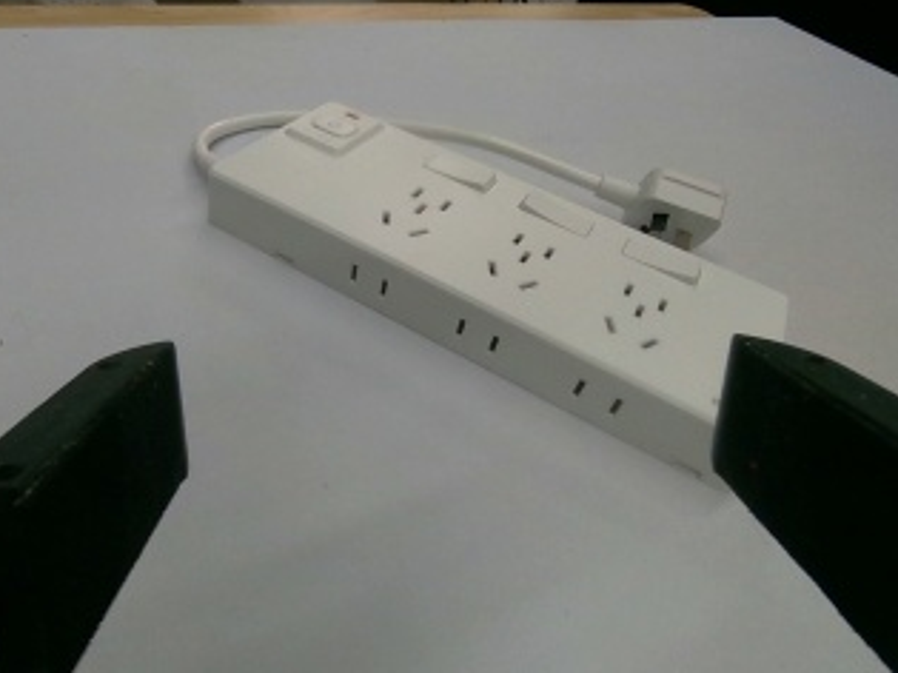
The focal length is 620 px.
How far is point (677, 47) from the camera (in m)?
0.51
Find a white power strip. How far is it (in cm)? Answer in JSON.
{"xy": [591, 312], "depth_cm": 21.0}
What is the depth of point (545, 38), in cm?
47.4
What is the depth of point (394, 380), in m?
0.21
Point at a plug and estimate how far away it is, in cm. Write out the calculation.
Pixel: (671, 206)
Opposite edges: (603, 180), (720, 225)
Size in the image = sqrt((720 - 603)**2 + (225 - 180)**2) = 125 px
Real size ~ 5.2 cm
Depth = focal length * real size / size in the image = 620 * 5.2 / 125 = 25.8 cm
